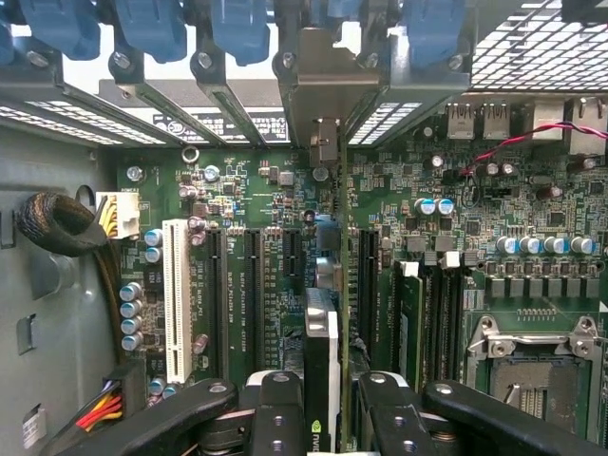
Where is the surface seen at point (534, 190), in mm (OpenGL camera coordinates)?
(126, 23, -201)

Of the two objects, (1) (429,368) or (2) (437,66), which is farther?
(1) (429,368)

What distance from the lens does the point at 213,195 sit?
0.663ft

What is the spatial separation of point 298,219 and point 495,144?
11.0cm

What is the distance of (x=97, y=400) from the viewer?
0.177 m

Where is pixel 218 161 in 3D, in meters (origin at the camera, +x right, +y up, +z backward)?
(-0.045, 0.038, -0.201)

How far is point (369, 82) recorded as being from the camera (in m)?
0.091

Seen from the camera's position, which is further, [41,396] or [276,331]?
[276,331]

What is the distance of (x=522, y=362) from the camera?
0.680 ft

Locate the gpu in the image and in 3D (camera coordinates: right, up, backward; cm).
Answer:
(321, 333), at (0.6, -3.3, -12.1)

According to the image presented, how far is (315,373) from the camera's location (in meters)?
0.122

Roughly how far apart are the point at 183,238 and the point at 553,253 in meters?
0.200

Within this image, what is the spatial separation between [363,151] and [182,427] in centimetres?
15.7

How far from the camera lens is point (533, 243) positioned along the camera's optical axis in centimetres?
19.8

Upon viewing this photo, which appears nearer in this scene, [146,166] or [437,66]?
[437,66]

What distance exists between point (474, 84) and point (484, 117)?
0.034 m

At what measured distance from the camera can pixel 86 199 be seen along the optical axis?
0.619 feet

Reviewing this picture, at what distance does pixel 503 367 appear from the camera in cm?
20.7
